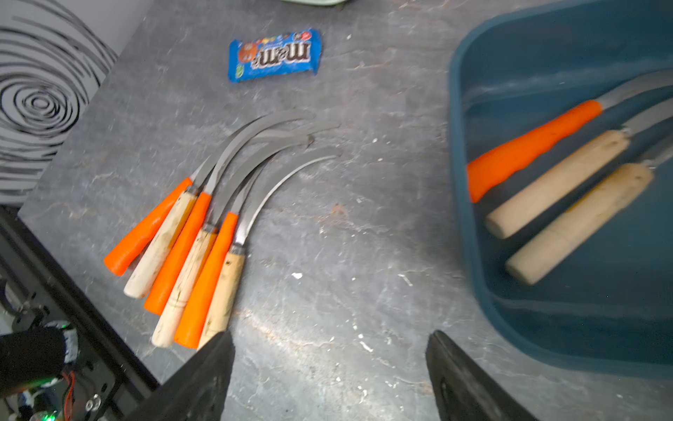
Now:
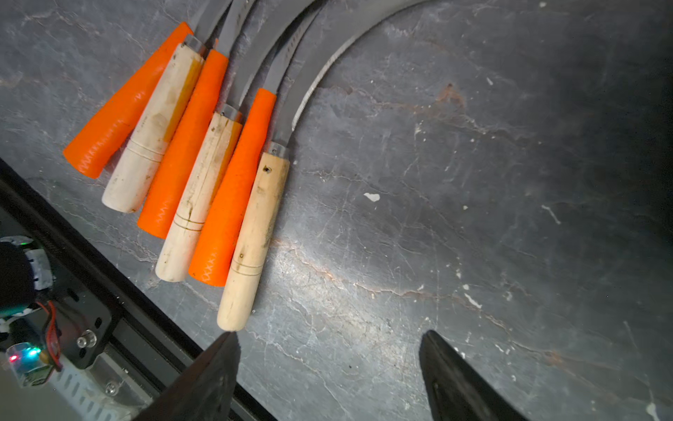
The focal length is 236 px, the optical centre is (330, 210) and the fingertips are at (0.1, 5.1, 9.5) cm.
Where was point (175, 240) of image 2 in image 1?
[167, 315]
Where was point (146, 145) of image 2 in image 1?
[156, 252]
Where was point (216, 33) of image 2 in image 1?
[205, 182]
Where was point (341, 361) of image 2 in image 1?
[280, 407]
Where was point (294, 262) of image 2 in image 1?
[247, 327]
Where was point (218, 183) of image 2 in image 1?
[198, 273]
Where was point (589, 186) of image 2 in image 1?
[424, 260]
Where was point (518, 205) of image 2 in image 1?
[385, 274]
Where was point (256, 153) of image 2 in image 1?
[223, 252]
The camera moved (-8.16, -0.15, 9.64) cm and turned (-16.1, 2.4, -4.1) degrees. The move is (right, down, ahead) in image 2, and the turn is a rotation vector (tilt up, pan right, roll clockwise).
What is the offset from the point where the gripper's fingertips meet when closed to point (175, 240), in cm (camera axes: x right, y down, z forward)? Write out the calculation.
Match in image 1: (167, 315)
Lens distortion: small, but non-square pixels can throw off triangulation
Estimated depth ≈ 17.8 cm
Right of the camera = (x − centre x) × depth / focal length = (175 − 330) × 17.8 / 236 = -11.7 cm
Down from the camera = (y − centre y) × depth / focal length = (240 − 210) × 17.8 / 236 = 2.3 cm
Offset = (right, down, depth) − fingertips = (-11.7, 2.3, 17.8) − (0.1, 5.1, 9.5) = (-11.8, -2.8, 8.3) cm
Would closing now pinch that exact spot? no
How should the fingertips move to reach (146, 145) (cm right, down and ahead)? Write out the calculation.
Match in image 1: (156, 252)
Lens distortion: small, but non-square pixels can throw off triangulation
Estimated depth ≈ 17.6 cm
Right of the camera ≈ -13.7 cm
Down from the camera ≈ -4.5 cm
Offset = (right, down, depth) − fingertips = (-13.7, -4.5, 17.6) − (0.1, 5.1, 9.5) = (-13.8, -9.6, 8.1) cm
Would closing now pinch that exact spot? no
